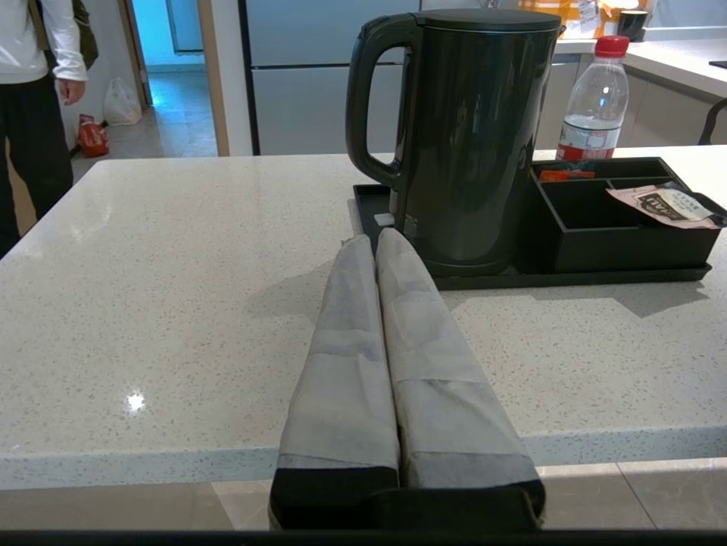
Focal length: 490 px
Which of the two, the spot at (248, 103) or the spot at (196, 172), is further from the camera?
the spot at (248, 103)
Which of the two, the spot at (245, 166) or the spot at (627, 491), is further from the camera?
the spot at (627, 491)
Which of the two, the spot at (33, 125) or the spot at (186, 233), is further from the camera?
the spot at (33, 125)
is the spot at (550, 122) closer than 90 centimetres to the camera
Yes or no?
no
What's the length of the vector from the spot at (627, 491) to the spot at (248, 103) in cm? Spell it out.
one hundred seventy-two centimetres
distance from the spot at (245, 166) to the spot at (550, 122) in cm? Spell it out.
one hundred sixty-eight centimetres
